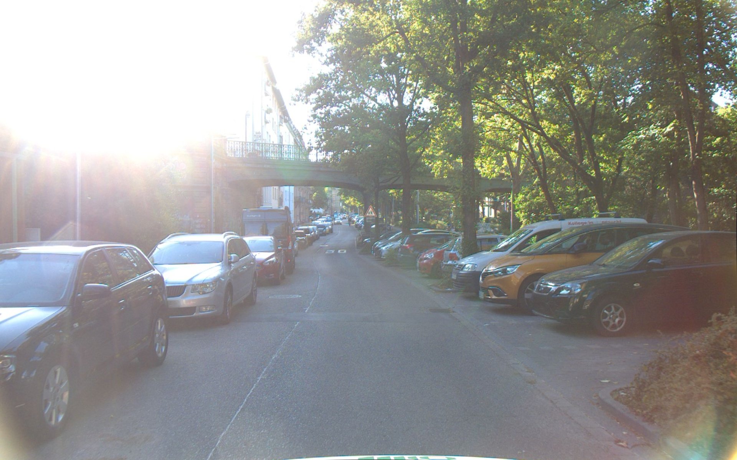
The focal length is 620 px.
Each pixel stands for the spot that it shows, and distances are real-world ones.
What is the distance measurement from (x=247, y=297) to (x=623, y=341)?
23.9 feet

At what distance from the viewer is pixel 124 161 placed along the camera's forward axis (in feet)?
63.7

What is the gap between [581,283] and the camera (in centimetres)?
914

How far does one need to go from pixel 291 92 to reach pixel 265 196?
42.4 metres

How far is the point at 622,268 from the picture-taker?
9308 mm

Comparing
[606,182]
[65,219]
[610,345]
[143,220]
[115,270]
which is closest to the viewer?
[115,270]

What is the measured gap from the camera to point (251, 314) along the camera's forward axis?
11.6m

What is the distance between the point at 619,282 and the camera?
9042 millimetres

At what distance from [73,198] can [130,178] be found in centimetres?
219

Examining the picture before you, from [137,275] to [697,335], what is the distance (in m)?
5.52

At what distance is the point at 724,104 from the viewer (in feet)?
109

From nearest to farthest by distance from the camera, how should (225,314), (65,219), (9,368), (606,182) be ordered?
(9,368) → (225,314) → (65,219) → (606,182)

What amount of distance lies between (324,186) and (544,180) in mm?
28763

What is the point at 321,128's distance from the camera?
25.2 m

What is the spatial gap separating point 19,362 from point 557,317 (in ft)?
23.5

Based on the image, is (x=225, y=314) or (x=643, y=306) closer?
(x=643, y=306)

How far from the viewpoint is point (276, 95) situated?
78.4 metres

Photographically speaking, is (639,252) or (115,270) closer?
(115,270)

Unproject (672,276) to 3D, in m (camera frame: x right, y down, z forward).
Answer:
(4.39, 0.71, 9.12)

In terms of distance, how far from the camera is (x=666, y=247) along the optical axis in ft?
34.6

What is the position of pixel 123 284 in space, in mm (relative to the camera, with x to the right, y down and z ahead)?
(-2547, 560, 6289)

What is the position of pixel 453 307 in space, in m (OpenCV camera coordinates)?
(1.67, 1.64, 13.08)

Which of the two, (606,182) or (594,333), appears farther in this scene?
(606,182)
